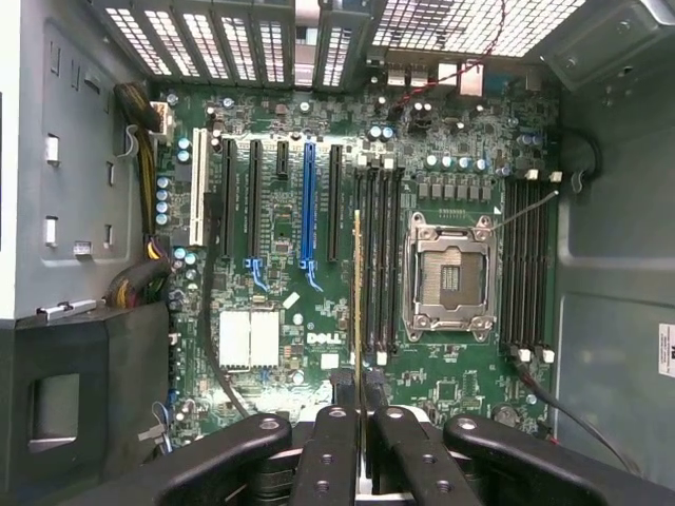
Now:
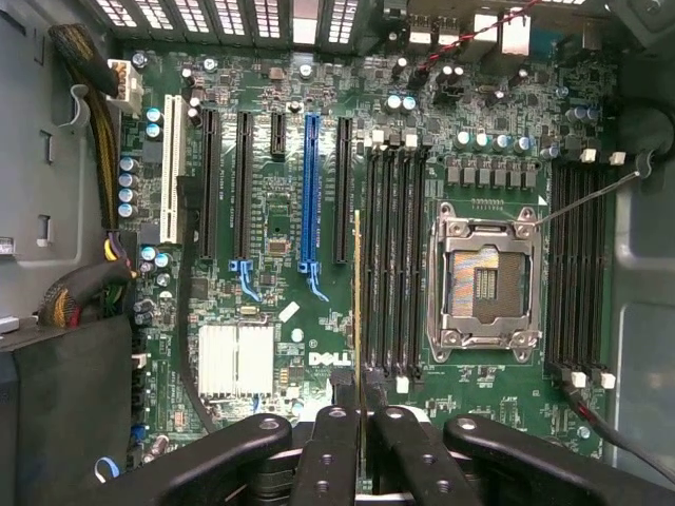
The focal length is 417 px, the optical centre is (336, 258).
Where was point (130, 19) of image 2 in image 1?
[166, 69]
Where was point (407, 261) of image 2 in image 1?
[386, 260]
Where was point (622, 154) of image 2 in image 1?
[560, 173]
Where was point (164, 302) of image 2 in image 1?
[191, 292]
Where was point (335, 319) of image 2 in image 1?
[329, 306]
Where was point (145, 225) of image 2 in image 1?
[176, 230]
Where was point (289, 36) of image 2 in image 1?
[291, 80]
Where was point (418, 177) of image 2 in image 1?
[395, 192]
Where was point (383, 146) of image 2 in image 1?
[366, 167]
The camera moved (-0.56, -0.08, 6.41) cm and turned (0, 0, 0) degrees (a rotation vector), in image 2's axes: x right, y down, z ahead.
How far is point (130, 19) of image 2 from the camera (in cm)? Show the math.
Match in image 1: (166, 69)
Lens distortion: small
Without the rotation = (166, 69) rotated by (0, 0, 0) degrees = (166, 69)
Parallax in y = 69 - 19 = 50 px
Pixels from centre = 69 - 258 = -189 px
Depth = (focal length * move down - pixels from centre * move ahead) / parallax = (417 * (-0.08) - (-189) * 6.41) / 50 = (-33.36 - (-1211.49)) / 50 = 1178.13 / 50 = 23.6 cm
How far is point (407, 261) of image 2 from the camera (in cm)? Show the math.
Match in image 1: (386, 260)
Lens distortion: small
Without the rotation = (386, 260) rotated by (0, 0, 0) degrees = (386, 260)
Parallax in x = 386 - 407 = -21 px
Pixels from centre = 386 - 336 = 50 px
Depth = (focal length * move right - pixels from centre * move ahead) / parallax = (417 * (-0.56) - 50 * 6.41) / (-21) = (-233.52 - 320.5) / (-21) = -554.02 / (-21) = 26.4 cm
